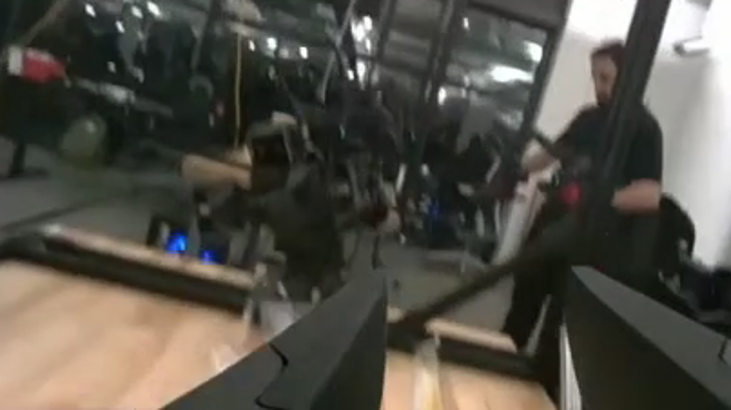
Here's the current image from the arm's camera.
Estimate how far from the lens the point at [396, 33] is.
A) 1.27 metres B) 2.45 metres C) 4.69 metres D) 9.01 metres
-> C) 4.69 metres
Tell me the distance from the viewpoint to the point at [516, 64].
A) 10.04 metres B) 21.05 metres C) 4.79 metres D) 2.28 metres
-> C) 4.79 metres
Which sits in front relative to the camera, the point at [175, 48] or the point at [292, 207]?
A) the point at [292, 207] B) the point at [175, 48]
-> A) the point at [292, 207]
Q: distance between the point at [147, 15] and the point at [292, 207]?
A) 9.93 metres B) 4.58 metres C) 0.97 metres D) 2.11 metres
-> B) 4.58 metres
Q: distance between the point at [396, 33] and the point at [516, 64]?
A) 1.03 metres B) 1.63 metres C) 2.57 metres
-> A) 1.03 metres
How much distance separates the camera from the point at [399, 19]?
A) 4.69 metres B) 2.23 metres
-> A) 4.69 metres
